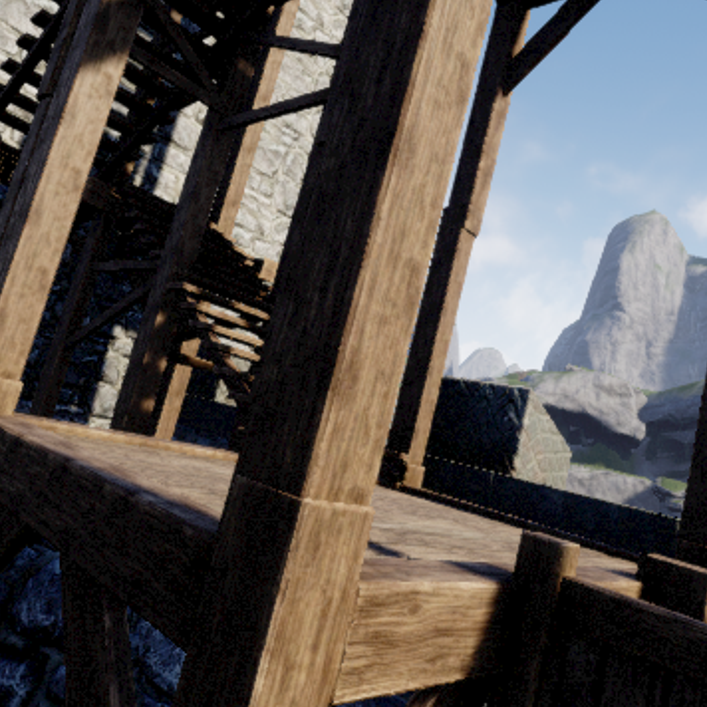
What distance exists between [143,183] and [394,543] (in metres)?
10.5

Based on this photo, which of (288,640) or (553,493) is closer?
(288,640)

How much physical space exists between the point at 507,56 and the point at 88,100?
4.74 metres

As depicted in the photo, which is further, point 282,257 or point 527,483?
point 282,257

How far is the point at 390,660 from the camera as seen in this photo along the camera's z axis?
1.84 metres

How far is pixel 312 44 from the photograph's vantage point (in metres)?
6.16

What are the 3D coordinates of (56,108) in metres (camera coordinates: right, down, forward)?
(-1.84, -1.53, 4.09)

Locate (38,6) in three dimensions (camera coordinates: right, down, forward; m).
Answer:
(-4.93, -5.48, 10.34)

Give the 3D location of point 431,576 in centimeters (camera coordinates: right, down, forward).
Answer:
(26, 72, 204)

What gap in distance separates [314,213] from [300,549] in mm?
945

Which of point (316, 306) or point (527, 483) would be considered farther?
point (527, 483)

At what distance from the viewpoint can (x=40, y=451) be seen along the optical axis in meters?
2.92

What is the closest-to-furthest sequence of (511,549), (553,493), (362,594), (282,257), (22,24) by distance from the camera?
(362,594), (511,549), (553,493), (282,257), (22,24)

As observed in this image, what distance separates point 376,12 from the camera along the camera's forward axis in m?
1.94

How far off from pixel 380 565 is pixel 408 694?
4.51 ft

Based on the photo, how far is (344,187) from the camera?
5.97 ft

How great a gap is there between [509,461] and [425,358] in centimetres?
148

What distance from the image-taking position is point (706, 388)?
15.0 ft

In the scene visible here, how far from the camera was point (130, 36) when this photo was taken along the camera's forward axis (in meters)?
4.19

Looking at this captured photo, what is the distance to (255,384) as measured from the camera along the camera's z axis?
5.41 metres

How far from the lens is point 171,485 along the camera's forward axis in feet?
10.0

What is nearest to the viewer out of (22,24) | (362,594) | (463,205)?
(362,594)

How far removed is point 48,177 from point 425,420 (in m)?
4.06
